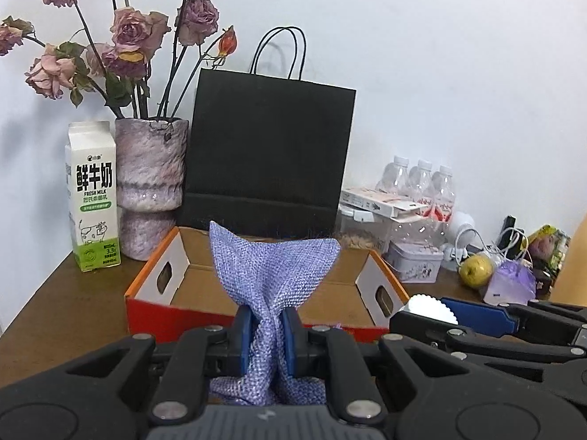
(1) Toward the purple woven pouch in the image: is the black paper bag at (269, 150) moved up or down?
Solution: down
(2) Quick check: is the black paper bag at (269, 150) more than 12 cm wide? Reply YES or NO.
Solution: YES
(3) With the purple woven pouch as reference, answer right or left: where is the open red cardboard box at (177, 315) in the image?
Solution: left
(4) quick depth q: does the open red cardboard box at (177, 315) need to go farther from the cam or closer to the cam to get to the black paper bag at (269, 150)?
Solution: farther
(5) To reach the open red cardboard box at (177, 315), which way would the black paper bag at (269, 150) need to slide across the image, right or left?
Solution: left
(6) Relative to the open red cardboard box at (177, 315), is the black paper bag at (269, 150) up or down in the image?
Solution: up
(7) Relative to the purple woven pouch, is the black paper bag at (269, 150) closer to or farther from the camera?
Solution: farther
